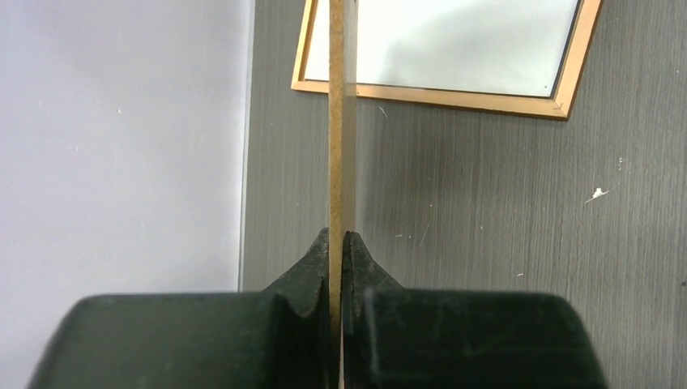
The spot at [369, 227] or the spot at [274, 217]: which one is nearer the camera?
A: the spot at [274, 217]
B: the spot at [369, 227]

B

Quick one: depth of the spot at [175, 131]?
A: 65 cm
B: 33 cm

A

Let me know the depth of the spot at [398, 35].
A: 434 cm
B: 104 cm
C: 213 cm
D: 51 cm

D

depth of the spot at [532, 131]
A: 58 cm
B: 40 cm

B

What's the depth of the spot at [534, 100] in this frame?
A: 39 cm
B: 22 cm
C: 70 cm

A

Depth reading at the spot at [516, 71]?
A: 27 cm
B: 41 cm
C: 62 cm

B

